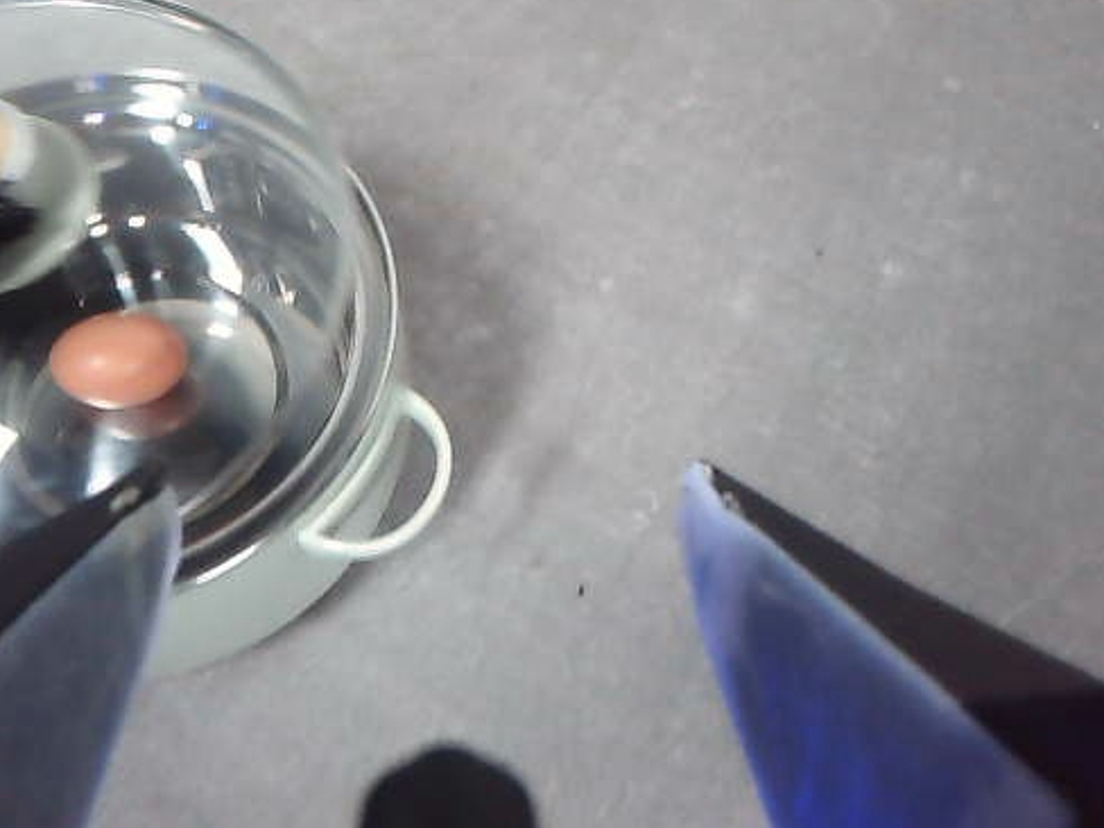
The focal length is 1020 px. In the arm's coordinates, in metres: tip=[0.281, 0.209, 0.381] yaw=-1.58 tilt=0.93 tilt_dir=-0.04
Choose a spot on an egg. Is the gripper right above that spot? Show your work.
Egg: at (123, 363)
Spot straight below the gripper: (376, 791)
Gap right in the image ≈ -0.118 m
Gap up in the image ≈ 0.158 m
Image right, in the arm's axes = (cos(yaw), sin(yaw)) = (cos(-1.58), sin(-1.58)) = (-0.009, -1.000)
Image up, in the arm's axes = (-sin(yaw), cos(yaw)) = (1.000, -0.009)
Move = gap right × image right + gap up × image up = -0.118 × (-0.009, -1.000) + 0.158 × (1.000, -0.009) = (0.159, 0.117) m
New position = tip + move = (0.281, 0.209) + (0.159, 0.117) = (0.440, 0.326) m
Length of the move = √(0.159² + 0.117²) = 0.197 m
Lined up (within 0.02 m)? 0.197 ≥ 0.02, so no
